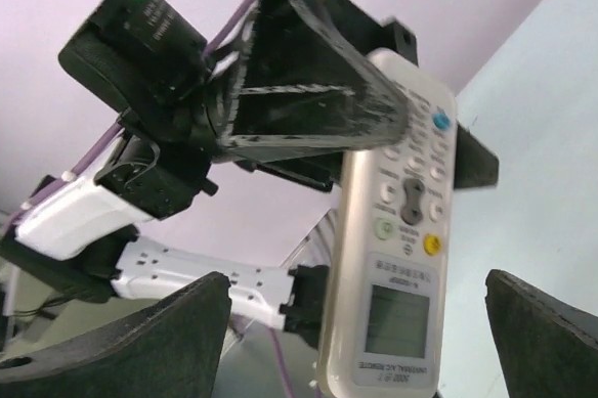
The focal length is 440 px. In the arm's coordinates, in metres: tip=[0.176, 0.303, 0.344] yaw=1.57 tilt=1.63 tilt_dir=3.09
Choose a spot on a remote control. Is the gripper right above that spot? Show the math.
Remote control: at (381, 336)
Spot straight below the gripper: (357, 280)
Gap right in the picture ≈ -0.001 m
Gap up in the picture ≈ -0.016 m
Picture right, in the arm's axes = (cos(yaw), sin(yaw)) = (cos(1.57), sin(1.57)) = (0.001, 1.000)
Picture up, in the arm's axes = (-sin(yaw), cos(yaw)) = (-1.000, 0.001)
Move = gap right · picture right + gap up · picture up = -0.001 · (0.001, 1.000) + (-0.016) · (-1.000, 0.001) = (0.016, -0.001) m
Target = tip + move = (0.176, 0.303) + (0.016, -0.001) = (0.192, 0.302) m
Length of the move = √(0.016² + (-0.001)²) = 0.016 m
Lined up (within 0.02 m)? 0.016 < 0.02, so yes
